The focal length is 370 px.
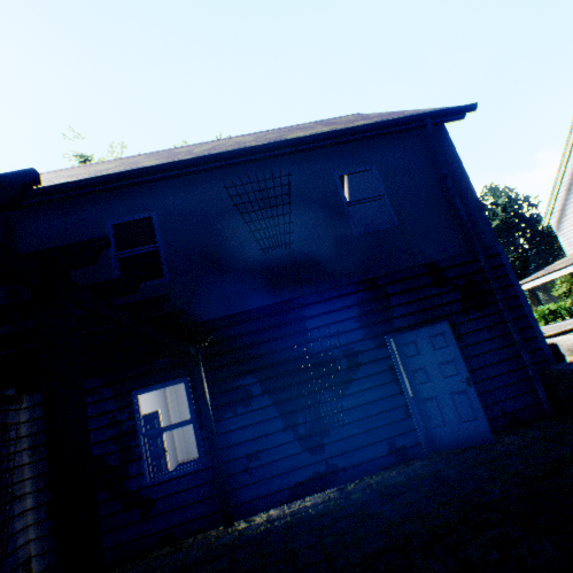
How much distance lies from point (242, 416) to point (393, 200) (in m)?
5.54

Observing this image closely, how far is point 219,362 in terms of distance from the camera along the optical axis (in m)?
7.09

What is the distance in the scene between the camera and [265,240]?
777 centimetres

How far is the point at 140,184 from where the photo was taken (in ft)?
26.0

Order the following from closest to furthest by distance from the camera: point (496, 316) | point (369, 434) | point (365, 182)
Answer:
point (369, 434) → point (496, 316) → point (365, 182)

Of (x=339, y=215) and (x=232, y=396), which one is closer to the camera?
(x=232, y=396)

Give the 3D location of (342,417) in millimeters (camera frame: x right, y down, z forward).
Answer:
(1050, 2422, 6913)

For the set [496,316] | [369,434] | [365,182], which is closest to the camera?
[369,434]

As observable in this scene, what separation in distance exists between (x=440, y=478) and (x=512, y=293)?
14.1 ft

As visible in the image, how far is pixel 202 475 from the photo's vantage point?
6584 millimetres

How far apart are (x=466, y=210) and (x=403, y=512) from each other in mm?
6306

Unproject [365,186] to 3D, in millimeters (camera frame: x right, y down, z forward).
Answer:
(3072, -3895, 14036)

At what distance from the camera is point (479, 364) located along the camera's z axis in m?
7.32

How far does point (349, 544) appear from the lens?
174 inches

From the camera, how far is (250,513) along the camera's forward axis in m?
6.47

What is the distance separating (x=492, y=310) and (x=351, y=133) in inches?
193

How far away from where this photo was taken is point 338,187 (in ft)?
26.8

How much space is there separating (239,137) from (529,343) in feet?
38.1

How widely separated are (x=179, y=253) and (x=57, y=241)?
2.45m

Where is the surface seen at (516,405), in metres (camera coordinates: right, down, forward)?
(4.48, 2.31, 7.15)

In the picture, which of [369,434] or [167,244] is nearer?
[369,434]

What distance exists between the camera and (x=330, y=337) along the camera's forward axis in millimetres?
7313

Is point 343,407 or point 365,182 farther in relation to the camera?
point 365,182
